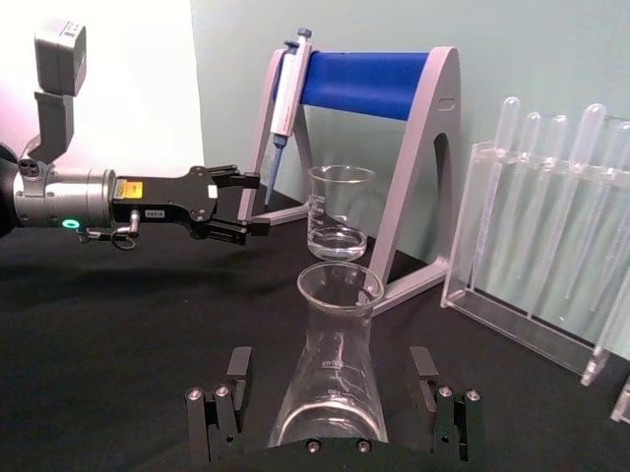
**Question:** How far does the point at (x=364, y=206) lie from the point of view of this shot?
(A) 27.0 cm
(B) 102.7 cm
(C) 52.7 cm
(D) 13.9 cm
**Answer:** C

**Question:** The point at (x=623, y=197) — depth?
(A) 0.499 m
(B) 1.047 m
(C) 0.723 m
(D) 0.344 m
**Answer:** D

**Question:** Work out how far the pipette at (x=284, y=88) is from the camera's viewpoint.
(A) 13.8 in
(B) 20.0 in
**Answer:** B

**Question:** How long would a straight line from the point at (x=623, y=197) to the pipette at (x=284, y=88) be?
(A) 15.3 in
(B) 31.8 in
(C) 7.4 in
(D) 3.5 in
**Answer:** A

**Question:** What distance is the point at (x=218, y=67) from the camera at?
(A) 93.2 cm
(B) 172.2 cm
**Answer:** A

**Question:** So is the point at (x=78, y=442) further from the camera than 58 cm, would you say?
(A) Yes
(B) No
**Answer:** B

